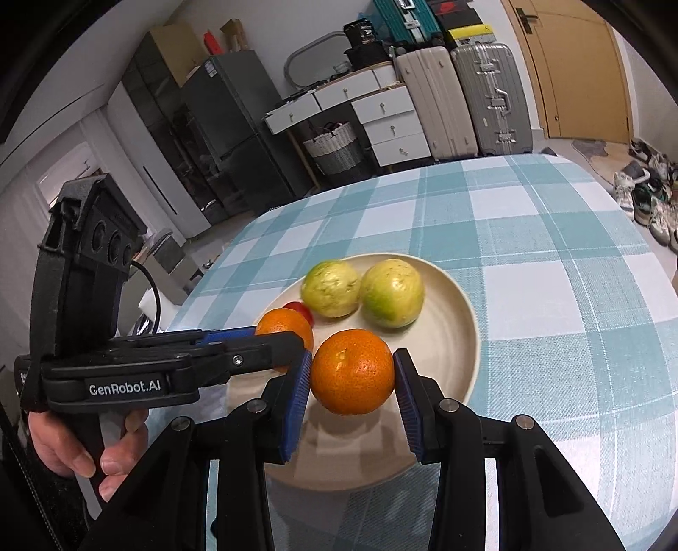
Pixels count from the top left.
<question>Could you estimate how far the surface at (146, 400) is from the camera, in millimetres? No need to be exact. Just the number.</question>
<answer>94</answer>
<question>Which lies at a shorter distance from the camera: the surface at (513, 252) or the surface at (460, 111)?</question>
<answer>surface at (513, 252)</answer>
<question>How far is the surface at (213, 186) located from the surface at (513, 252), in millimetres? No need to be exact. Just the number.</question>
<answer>2911</answer>
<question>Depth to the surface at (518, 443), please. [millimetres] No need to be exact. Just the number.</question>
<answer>55</answer>
